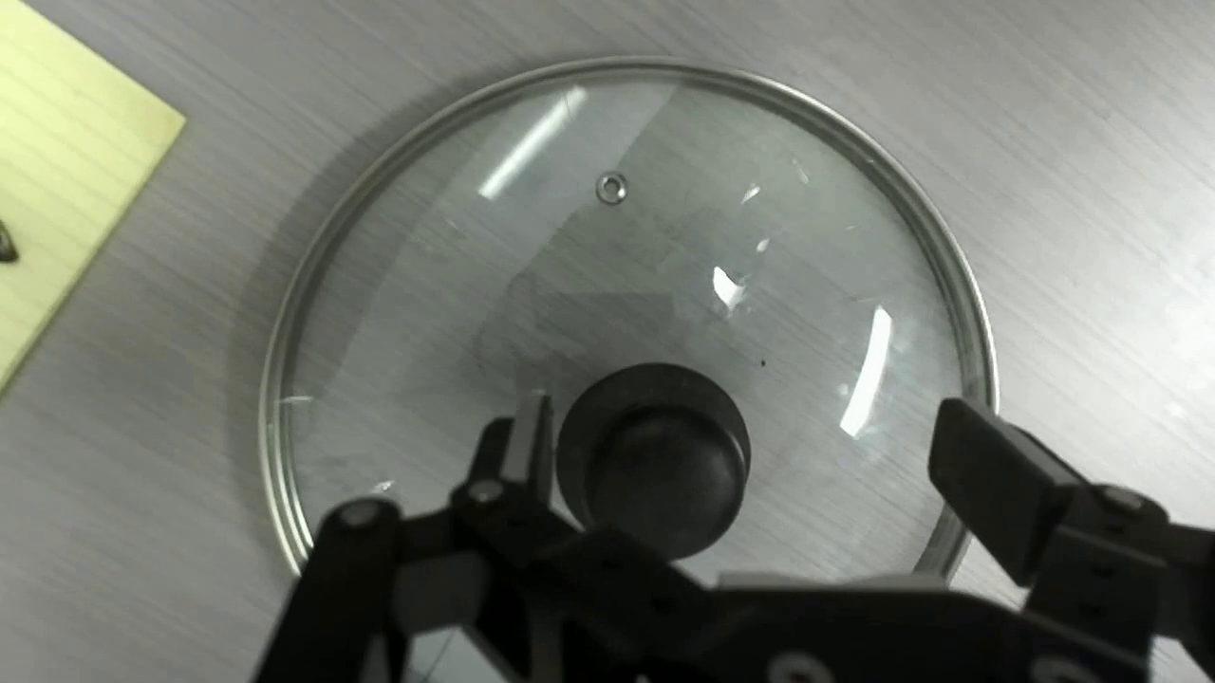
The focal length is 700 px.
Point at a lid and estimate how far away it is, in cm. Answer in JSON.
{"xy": [639, 216], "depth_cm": 23.5}
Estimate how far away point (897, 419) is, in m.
0.251
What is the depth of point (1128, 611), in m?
0.085
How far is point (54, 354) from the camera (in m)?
0.229
